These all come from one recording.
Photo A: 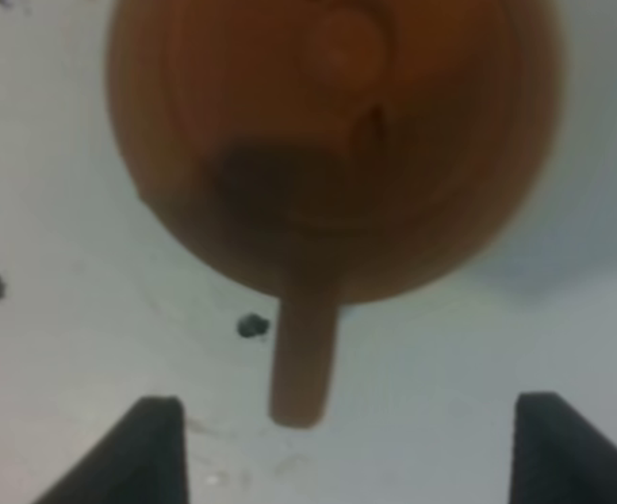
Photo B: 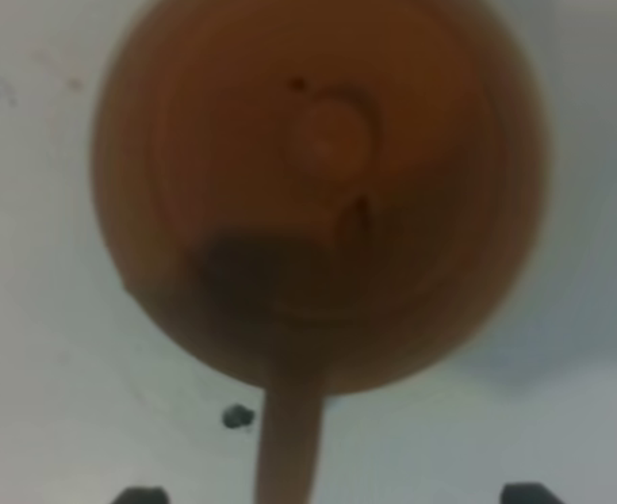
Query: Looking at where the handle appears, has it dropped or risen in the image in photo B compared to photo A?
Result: dropped
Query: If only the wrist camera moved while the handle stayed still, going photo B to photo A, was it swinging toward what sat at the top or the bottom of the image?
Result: the bottom
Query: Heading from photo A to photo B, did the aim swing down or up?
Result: up
